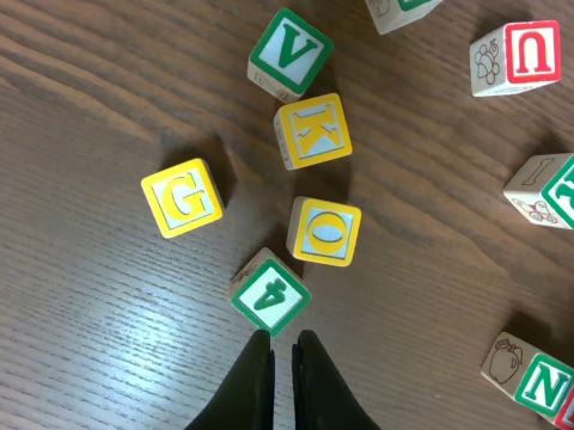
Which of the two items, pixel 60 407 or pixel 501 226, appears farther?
pixel 501 226

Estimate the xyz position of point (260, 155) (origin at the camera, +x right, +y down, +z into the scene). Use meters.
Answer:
(-0.015, -0.032, 0.211)

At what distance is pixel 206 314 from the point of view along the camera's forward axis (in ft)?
0.707

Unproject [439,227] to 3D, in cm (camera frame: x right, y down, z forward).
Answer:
(8.9, 0.7, 22.9)

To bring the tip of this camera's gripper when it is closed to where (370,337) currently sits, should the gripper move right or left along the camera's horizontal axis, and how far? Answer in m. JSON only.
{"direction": "right", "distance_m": 0.052}

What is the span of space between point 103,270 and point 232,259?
69 mm

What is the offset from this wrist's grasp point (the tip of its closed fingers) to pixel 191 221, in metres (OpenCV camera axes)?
(-0.042, -0.031, 0.085)

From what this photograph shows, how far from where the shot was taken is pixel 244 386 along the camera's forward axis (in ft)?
0.216

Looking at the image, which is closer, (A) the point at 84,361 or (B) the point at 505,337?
(A) the point at 84,361

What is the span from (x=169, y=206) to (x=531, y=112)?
21.3cm

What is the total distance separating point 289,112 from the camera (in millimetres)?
182

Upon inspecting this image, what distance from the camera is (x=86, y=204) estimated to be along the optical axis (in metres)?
0.202

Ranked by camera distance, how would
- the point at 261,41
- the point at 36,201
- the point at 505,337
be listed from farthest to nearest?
the point at 505,337
the point at 36,201
the point at 261,41

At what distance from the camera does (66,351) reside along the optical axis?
0.681 feet

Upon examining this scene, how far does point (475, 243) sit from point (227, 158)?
15.3 cm

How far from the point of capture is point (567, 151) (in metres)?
0.235

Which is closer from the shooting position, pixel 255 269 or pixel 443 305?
pixel 255 269

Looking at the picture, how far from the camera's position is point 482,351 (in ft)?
0.785

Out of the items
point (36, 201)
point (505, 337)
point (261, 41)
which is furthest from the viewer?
point (505, 337)

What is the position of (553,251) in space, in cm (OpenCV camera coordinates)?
(16.3, 2.2, 24.0)

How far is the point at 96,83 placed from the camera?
197 mm

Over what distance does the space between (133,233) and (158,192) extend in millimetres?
42

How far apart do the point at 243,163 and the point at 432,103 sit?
0.369ft

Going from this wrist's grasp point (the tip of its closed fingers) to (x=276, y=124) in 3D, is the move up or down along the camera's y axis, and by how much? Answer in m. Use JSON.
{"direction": "up", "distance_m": 0.079}

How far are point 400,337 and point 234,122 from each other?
0.515 ft

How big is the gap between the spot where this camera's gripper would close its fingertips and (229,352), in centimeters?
13.5

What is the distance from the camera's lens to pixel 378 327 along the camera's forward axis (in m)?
0.230
